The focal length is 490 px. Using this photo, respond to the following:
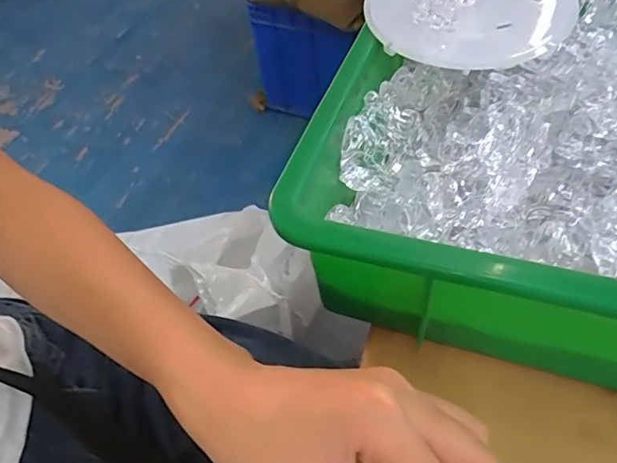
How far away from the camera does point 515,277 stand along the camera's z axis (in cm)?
18.9

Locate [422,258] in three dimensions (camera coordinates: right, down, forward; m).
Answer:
(0.046, 0.011, 0.199)

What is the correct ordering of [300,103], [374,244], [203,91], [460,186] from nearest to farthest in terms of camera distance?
[374,244] < [460,186] < [300,103] < [203,91]

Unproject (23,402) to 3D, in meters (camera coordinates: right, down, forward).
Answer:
(-0.186, 0.111, 0.329)

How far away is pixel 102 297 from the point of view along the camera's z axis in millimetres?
255

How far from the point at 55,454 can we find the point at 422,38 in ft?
1.172

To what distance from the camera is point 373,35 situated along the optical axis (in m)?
0.311

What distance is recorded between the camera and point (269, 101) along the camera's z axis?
64.98 inches

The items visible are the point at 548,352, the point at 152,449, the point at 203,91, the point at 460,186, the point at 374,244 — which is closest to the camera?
the point at 374,244

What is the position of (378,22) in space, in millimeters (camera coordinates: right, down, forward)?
(46, -138, 318)

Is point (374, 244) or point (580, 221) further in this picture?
point (580, 221)

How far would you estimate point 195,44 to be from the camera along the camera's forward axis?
6.598 ft

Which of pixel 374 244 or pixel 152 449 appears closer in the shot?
pixel 374 244

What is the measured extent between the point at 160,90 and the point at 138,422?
1.652m

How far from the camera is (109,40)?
6.976 feet

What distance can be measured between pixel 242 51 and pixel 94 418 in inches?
66.99

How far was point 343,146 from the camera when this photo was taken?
0.278 meters

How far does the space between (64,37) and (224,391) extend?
7.759 ft

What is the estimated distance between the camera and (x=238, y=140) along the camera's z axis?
1587 millimetres

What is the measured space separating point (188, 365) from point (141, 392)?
7.15 inches

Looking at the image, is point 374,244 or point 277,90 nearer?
point 374,244

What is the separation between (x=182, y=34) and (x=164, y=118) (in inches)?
24.35

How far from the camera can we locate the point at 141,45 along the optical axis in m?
2.077
